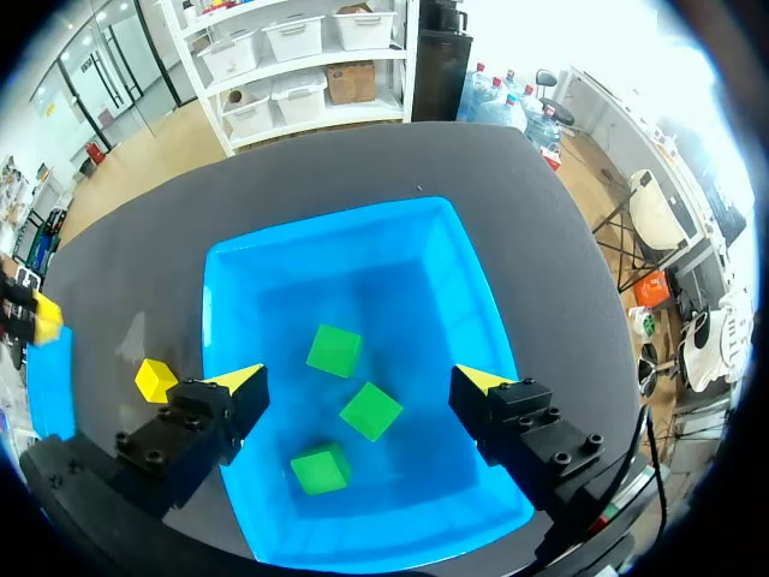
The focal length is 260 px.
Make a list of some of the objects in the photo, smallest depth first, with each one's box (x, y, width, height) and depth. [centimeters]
- green cube: [291, 442, 60, 53], 12.6 cm
- green cube: [340, 382, 63, 59], 14.1 cm
- green cube: [306, 325, 56, 52], 15.8 cm
- blue plastic bin: [202, 198, 331, 374], 20.9 cm
- large water bottle: [525, 106, 35, 47], 89.6 cm
- large water bottle: [520, 84, 23, 34], 89.7 cm
- large water bottle: [475, 94, 52, 38], 90.9 cm
- large water bottle: [467, 77, 38, 46], 100.0 cm
- large water bottle: [457, 63, 34, 58], 100.7 cm
- white storage bin: [272, 69, 55, 55], 102.5 cm
- white storage bin: [221, 81, 53, 55], 106.1 cm
- cardboard box: [327, 61, 48, 44], 111.1 cm
- white metal shelf: [229, 91, 175, 58], 123.4 cm

